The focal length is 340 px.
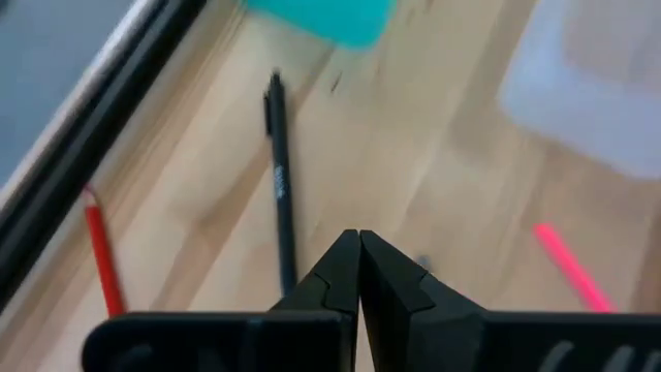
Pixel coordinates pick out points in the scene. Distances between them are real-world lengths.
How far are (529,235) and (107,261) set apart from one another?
252mm

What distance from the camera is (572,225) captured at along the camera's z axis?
7.89 inches

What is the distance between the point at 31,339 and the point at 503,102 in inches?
12.50

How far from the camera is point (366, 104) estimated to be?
0.716ft

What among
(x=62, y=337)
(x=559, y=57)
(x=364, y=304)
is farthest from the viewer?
(x=559, y=57)

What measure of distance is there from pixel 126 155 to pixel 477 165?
0.729 ft

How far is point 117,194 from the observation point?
20.6 cm

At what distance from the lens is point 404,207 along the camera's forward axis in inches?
8.02

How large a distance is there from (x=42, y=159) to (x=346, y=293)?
0.221 meters

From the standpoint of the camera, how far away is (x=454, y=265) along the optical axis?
0.644 feet

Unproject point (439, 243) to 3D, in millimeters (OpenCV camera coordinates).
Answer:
(63, 32, 199)

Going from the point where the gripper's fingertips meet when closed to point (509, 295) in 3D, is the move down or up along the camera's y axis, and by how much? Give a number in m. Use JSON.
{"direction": "down", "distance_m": 0.042}

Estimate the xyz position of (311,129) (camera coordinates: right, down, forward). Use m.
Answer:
(-0.014, -0.038, 0.215)

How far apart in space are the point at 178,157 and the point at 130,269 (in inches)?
2.84

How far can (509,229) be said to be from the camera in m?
0.200

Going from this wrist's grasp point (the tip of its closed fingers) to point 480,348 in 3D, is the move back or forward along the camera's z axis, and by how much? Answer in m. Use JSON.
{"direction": "back", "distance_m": 0.072}

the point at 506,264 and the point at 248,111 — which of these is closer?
the point at 506,264

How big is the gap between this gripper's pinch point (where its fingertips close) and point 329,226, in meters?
0.093

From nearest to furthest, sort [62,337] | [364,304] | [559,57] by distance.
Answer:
[364,304] → [62,337] → [559,57]

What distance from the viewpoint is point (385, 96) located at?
219 millimetres

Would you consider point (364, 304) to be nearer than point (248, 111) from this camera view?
Yes

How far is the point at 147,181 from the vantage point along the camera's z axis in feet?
0.682

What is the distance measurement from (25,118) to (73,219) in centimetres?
9.6

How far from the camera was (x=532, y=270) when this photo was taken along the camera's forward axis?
19.5cm

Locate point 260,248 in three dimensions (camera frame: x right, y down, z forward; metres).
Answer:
(-0.043, 0.035, 0.199)

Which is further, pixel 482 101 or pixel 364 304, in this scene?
pixel 482 101

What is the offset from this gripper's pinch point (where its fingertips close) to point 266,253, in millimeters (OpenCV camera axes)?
(-49, 19, 89)
